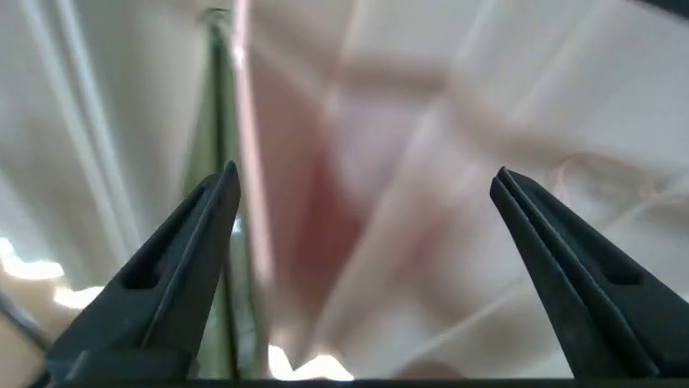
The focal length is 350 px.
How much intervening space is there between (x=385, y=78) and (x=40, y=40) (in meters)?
0.362

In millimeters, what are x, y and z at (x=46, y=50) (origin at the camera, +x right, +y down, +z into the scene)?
(-317, -155, 370)

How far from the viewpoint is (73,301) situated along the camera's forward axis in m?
0.898

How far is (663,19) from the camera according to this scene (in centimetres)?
26.9

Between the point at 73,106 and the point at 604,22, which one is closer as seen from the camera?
the point at 604,22

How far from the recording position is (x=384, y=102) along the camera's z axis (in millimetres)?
366

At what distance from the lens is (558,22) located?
28.6 cm

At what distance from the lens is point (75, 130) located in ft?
1.502

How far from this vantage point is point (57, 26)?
1.167ft

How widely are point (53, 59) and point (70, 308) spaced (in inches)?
30.53

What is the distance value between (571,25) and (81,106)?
531 millimetres

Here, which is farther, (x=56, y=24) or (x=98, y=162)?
(x=98, y=162)

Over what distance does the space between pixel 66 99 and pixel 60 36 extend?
0.085 m

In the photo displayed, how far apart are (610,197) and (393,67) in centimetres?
31.5

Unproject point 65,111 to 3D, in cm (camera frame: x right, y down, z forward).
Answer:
(-34.7, -10.4, 43.1)

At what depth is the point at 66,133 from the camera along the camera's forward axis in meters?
0.461

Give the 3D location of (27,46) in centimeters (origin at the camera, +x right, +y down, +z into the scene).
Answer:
(-33.1, -15.5, 36.2)

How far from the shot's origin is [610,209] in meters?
0.434

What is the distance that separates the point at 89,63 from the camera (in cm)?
38.7

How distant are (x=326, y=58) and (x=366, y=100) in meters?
0.060
